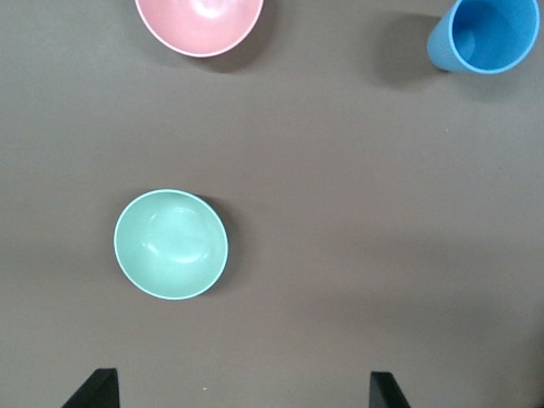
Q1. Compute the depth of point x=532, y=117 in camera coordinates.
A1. Its depth is about 51.4 cm.

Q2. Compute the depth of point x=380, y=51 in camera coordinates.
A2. Its depth is about 50.5 cm.

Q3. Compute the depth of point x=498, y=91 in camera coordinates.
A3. Its depth is about 51.0 cm.

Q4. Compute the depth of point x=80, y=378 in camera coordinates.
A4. Its depth is about 60.4 cm.

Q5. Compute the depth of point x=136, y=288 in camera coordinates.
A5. Its depth is about 57.4 cm.

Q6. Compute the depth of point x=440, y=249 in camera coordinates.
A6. Its depth is about 54.9 cm.

